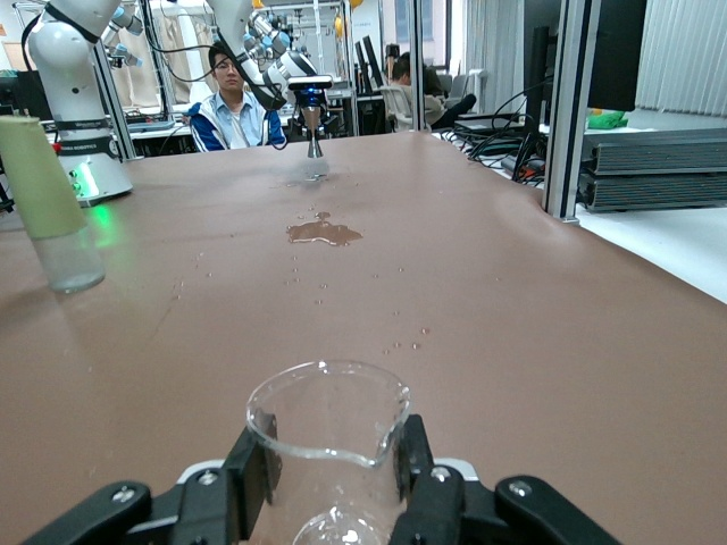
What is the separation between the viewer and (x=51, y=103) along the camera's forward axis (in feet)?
3.315

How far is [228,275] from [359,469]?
556 mm

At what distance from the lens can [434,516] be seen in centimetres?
9.4

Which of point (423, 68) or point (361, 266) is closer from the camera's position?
point (361, 266)

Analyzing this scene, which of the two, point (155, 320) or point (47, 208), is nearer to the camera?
point (155, 320)

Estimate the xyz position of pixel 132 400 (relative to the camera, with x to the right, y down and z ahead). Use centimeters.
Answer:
(-21.5, 11.6, 40.1)

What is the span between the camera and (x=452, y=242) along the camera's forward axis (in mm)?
691

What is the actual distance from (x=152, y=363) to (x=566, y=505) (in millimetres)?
442

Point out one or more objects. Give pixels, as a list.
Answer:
- clear glass beaker [327, 437]

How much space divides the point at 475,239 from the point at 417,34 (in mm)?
1280

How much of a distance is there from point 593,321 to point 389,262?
0.917 feet

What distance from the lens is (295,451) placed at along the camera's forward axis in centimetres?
12.3

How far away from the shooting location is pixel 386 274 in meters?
0.605

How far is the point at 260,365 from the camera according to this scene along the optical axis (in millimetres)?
438

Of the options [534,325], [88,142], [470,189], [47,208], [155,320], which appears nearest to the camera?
[534,325]

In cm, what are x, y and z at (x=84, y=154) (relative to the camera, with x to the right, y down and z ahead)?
(-68.4, -29.1, 105.9)

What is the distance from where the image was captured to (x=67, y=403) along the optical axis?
404 mm

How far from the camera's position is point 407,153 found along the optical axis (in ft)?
4.555
